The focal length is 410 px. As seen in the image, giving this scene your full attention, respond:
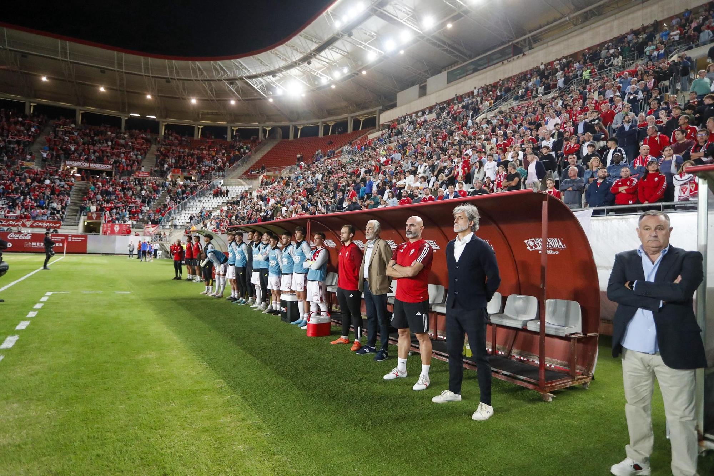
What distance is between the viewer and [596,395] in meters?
4.88

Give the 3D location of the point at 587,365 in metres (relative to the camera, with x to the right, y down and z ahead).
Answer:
(3.06, 1.69, 5.39)

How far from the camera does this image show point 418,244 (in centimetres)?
509

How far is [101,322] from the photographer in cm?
833

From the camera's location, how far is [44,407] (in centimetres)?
409

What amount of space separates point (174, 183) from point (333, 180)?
26644mm

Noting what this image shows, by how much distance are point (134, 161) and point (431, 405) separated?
49.6m

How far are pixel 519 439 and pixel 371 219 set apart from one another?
5.33m

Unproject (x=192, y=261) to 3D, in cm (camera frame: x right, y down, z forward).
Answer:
(-725, 104, 1795)

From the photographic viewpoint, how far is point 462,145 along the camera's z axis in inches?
664

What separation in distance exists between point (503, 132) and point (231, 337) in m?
12.5

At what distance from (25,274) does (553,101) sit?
22814 mm

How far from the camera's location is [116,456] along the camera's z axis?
10.5 ft

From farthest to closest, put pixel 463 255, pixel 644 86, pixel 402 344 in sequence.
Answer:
pixel 644 86 > pixel 402 344 > pixel 463 255

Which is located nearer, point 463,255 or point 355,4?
point 463,255

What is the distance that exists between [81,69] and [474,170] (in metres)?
44.6

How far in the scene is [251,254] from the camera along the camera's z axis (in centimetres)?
1178

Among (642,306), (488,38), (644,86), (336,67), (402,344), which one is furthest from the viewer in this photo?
(336,67)

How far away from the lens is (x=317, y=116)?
47.3m

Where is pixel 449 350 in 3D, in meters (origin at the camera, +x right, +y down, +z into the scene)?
(1.02, 1.24, 4.46)

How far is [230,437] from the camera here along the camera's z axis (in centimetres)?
358

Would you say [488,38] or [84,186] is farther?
[84,186]

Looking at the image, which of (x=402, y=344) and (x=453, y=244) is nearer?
(x=453, y=244)
